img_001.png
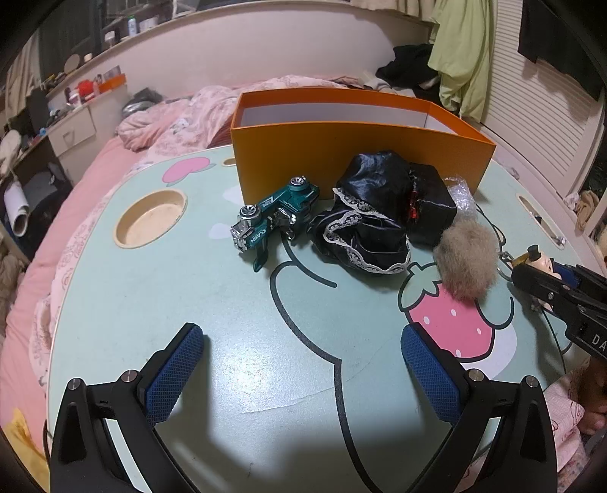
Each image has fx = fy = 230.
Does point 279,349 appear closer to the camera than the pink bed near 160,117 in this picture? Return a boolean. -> True
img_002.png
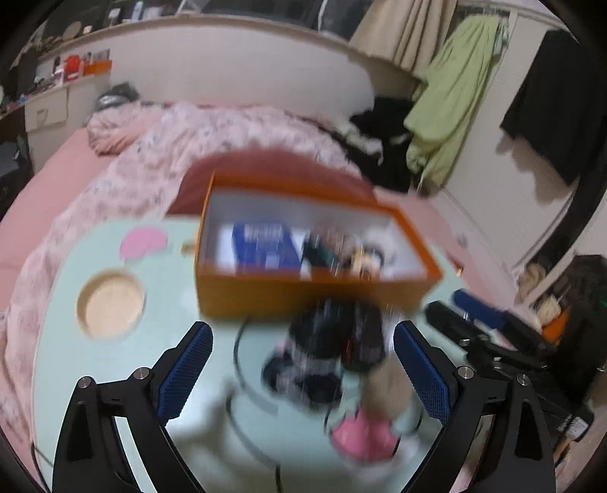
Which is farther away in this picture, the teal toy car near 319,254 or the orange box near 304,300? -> I think the teal toy car.
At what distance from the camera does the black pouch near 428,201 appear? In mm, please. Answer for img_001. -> The black pouch near 428,201 sits about 126 mm away.
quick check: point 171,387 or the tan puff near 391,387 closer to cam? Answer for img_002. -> Point 171,387, it seems.
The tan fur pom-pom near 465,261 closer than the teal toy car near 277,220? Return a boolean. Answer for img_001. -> True
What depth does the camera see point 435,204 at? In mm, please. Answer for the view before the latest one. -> It's 125 mm away.
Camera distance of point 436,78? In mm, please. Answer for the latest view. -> Approximately 719 mm.
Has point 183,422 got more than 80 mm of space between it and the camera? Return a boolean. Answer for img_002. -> True
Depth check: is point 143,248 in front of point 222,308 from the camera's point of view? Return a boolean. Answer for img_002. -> False
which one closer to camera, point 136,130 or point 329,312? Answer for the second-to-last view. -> I'd say point 329,312.
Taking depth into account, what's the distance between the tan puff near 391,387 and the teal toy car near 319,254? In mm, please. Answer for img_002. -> Straight line: 146 mm.
